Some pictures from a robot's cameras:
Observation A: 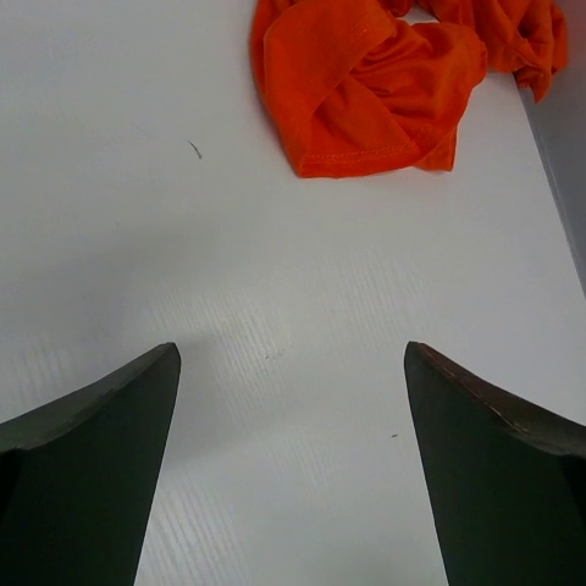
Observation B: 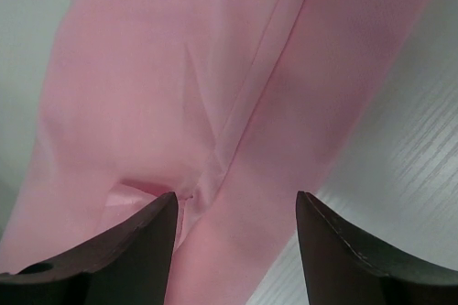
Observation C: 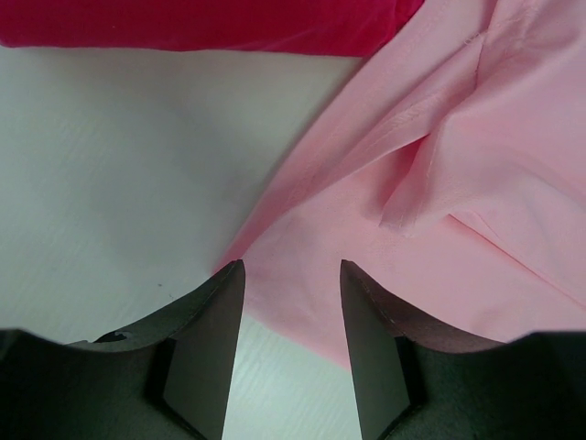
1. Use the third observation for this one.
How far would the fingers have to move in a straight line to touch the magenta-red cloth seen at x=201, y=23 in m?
roughly 0.100 m
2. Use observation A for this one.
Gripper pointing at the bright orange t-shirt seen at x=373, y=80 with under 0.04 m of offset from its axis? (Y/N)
N
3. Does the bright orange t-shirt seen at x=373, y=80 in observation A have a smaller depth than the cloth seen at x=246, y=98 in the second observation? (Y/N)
N
